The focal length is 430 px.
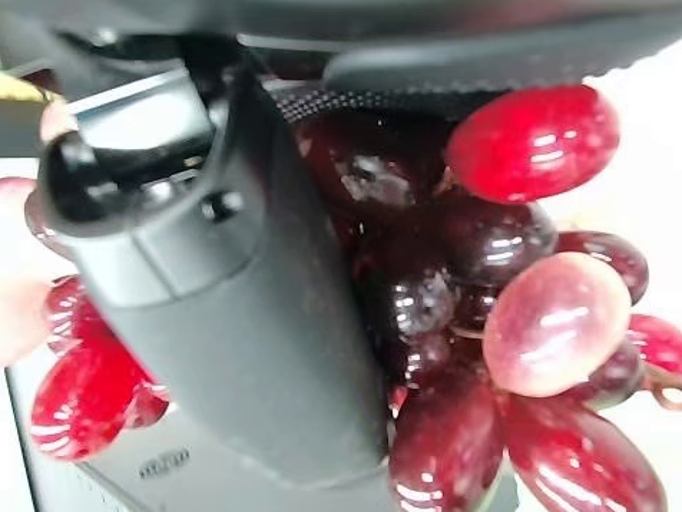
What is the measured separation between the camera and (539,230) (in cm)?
7.8

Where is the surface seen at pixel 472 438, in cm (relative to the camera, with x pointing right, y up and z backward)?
(2.4, -3.3, -7.9)

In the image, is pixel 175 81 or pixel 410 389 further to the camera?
pixel 410 389

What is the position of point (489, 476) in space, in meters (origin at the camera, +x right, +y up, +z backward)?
(0.028, -0.042, -0.081)

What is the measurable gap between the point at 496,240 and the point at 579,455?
0.133ft

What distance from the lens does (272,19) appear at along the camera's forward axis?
0.149 ft

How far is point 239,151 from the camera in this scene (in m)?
0.05

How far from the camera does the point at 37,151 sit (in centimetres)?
30.1

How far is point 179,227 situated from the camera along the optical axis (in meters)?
0.05

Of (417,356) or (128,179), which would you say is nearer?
(128,179)

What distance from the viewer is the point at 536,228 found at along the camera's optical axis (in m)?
0.08

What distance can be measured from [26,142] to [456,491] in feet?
1.12

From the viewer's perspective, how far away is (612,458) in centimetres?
7.5

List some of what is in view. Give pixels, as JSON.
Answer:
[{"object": "red grapes", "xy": [538, 324]}]

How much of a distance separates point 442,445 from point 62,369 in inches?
3.00

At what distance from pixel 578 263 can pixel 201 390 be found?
0.207 feet

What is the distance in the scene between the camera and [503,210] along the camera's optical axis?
0.252ft
